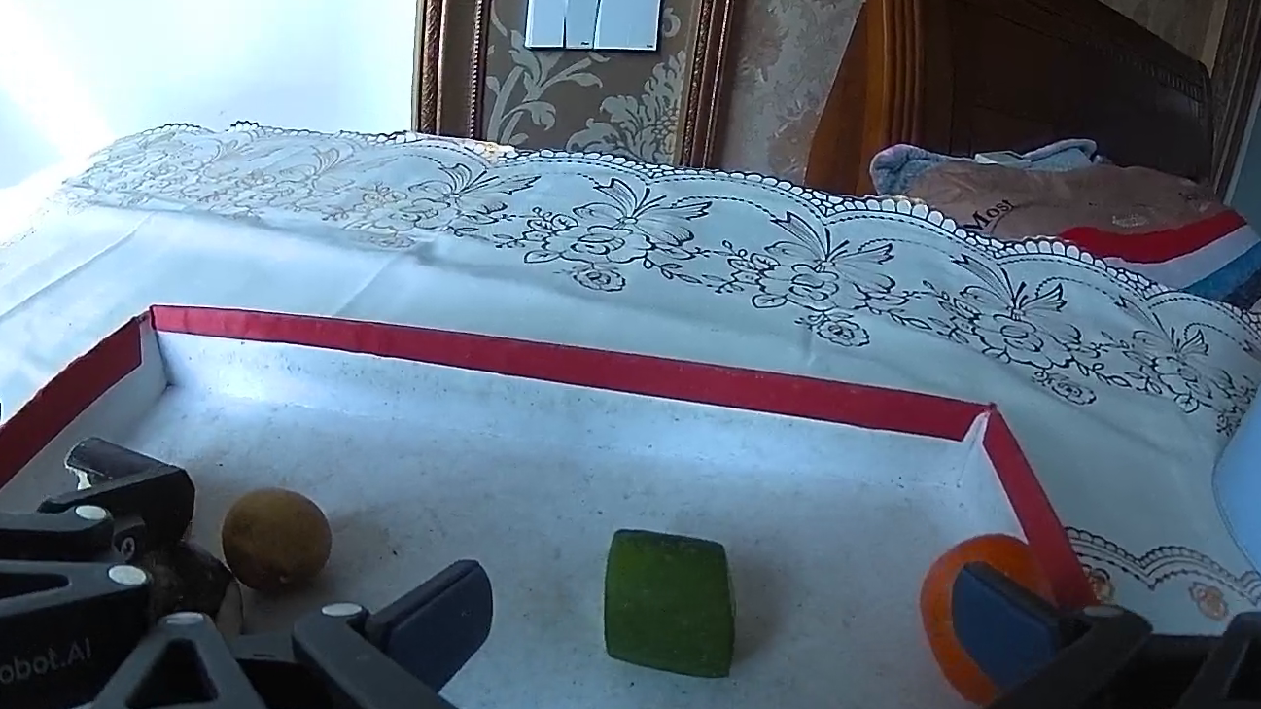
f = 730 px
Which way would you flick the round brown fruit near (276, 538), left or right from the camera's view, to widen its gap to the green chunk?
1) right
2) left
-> 2
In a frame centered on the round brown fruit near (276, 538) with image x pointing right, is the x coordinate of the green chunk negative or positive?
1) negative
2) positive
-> 2
